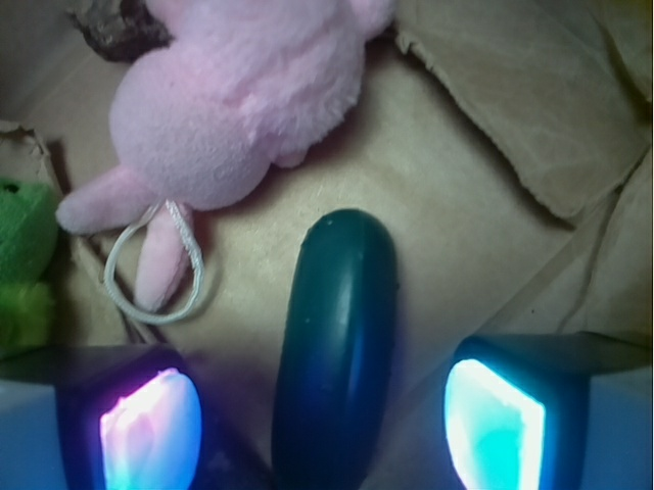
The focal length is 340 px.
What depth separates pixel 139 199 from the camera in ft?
0.259

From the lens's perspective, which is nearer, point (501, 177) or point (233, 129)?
point (233, 129)

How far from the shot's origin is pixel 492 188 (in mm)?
92

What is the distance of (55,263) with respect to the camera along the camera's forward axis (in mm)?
98

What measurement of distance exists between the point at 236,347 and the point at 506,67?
112 mm

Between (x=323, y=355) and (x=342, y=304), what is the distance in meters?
0.012

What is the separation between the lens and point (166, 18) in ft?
0.235

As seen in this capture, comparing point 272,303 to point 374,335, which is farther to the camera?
point 272,303

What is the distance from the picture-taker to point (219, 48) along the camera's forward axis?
2.54 inches

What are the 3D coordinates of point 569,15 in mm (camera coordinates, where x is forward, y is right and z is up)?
(95, 83, 75)

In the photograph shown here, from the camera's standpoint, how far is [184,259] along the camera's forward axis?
8.8cm

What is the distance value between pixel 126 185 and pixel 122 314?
3.7 centimetres

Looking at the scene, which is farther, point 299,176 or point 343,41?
point 299,176

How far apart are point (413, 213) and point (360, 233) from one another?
0.024m

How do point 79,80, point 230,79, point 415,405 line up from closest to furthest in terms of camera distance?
point 230,79, point 415,405, point 79,80

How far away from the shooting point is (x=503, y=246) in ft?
0.297

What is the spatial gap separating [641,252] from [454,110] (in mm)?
61

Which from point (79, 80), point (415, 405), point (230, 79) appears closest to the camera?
point (230, 79)

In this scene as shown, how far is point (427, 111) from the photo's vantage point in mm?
96

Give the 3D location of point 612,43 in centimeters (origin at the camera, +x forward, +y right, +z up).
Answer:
(9.1, 9.4, 6.4)

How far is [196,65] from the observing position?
66 millimetres

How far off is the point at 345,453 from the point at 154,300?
0.061m

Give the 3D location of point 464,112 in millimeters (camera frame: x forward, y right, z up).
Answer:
(85, 40, 36)
